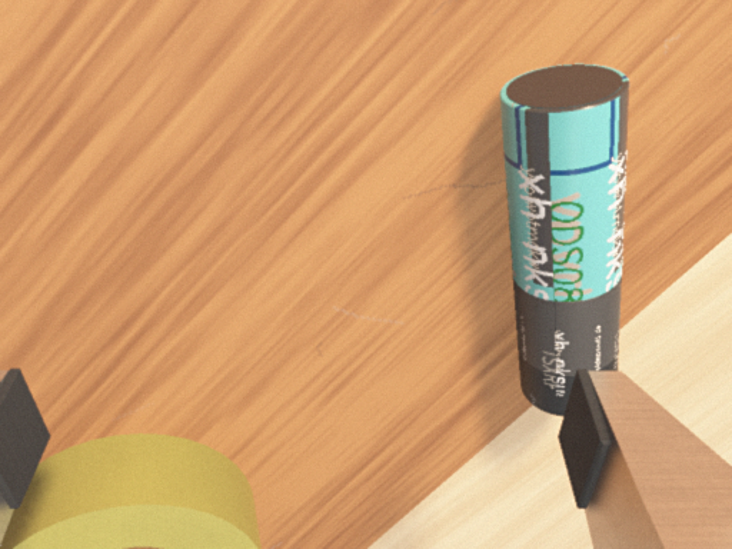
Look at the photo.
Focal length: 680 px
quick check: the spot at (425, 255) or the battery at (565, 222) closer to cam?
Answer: the battery at (565, 222)
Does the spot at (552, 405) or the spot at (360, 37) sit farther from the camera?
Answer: the spot at (552, 405)
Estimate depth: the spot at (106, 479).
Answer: approximately 132 mm
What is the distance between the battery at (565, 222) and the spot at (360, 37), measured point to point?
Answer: approximately 47 mm
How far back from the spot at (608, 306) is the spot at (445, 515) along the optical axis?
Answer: approximately 55 mm
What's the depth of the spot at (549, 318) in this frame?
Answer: approximately 132 mm
